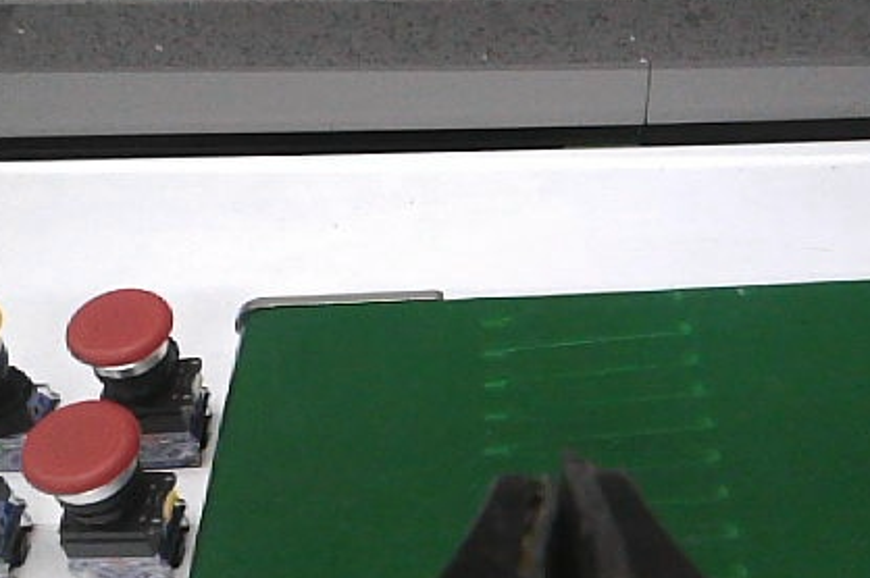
A gripper closing on the red button at [119, 329] needs an opening of about 4 cm.
